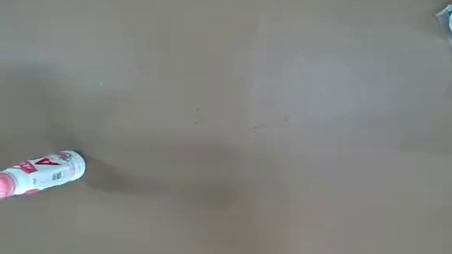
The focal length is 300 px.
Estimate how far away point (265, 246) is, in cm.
67.8
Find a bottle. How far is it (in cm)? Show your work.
Position in the image: (43, 172)
Endpoints: (36, 158), (45, 188)
Span in the image = sqrt((45 - 36)**2 + (188 - 158)**2) = 31 px
Physical span ~ 5.9 cm
Depth = focal length * physical span / span in the image = 300 * 5.9 / 31 = 57.1 cm
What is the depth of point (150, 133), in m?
0.645
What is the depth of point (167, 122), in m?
0.639
